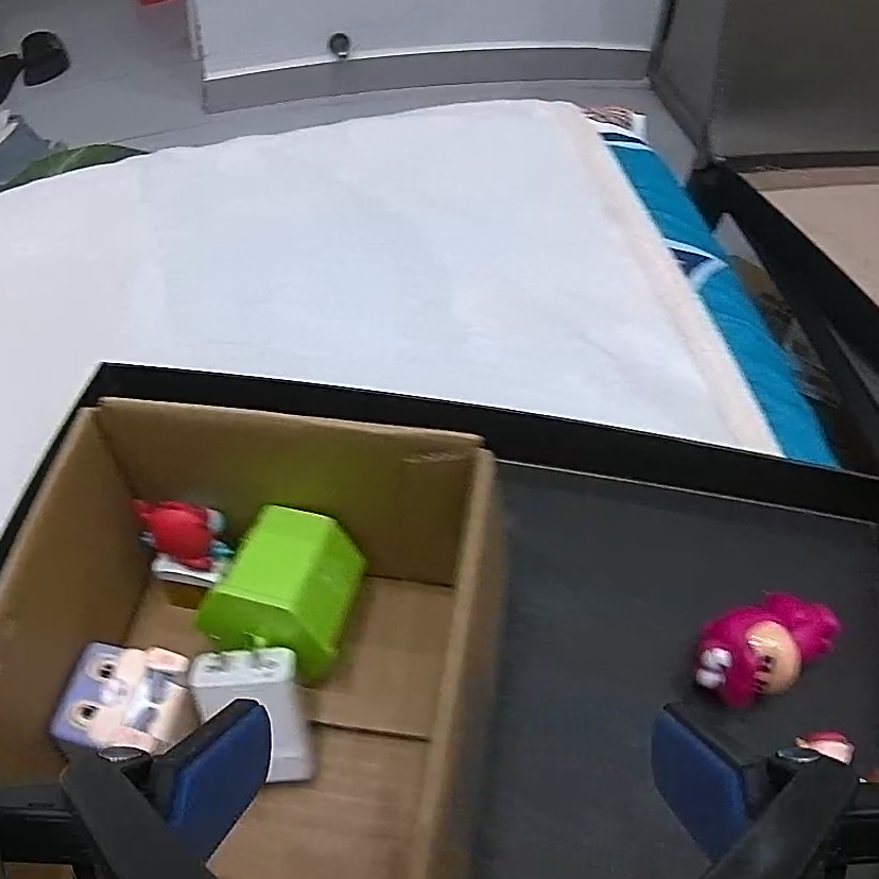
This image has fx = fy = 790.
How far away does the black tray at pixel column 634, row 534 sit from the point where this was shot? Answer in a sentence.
Relative to the camera, the black tray at pixel column 634, row 534 sits at a depth of 36.0 cm.
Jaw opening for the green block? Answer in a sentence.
Side to side, the width of the green block is about 4.8 cm.
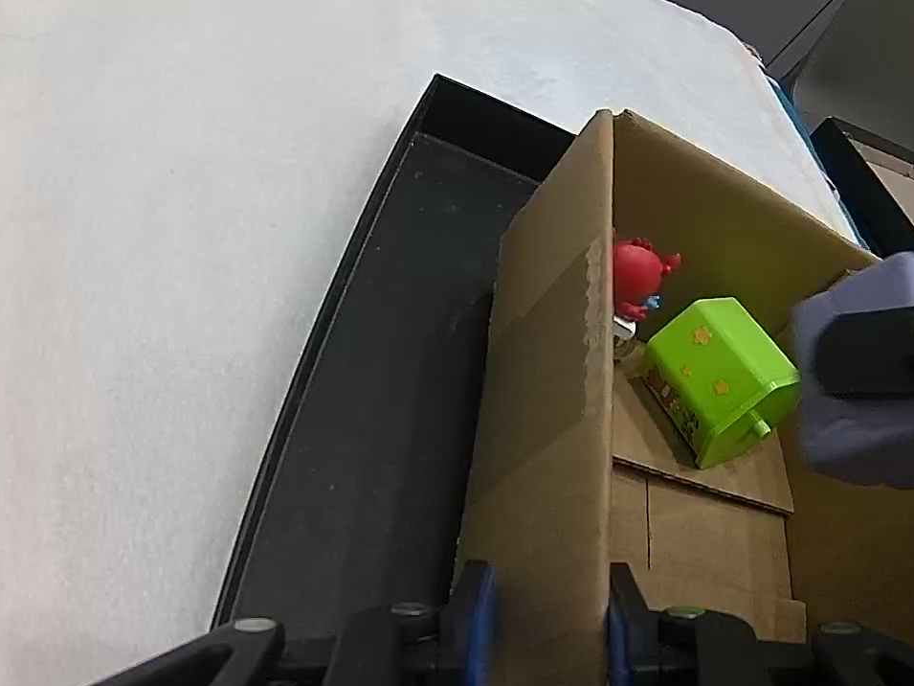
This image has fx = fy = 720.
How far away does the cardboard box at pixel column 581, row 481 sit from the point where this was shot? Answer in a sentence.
Relative to the camera, the cardboard box at pixel column 581, row 481 sits at a depth of 14.4 cm.
